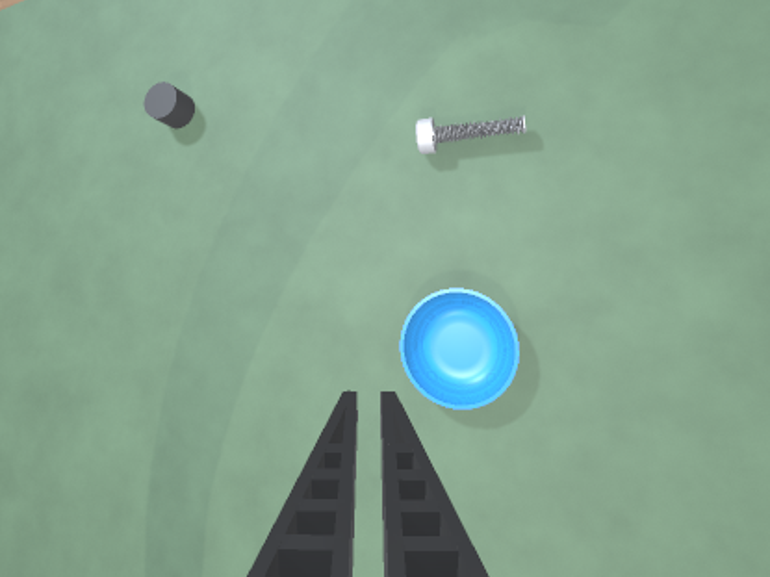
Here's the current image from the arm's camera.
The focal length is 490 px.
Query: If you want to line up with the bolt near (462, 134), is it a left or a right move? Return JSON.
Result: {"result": "right"}
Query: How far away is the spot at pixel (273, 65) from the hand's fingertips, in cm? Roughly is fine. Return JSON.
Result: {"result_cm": 44}
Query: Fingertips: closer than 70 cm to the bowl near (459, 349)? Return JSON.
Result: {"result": true}
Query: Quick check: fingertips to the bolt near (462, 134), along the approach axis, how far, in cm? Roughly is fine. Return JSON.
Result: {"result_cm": 32}
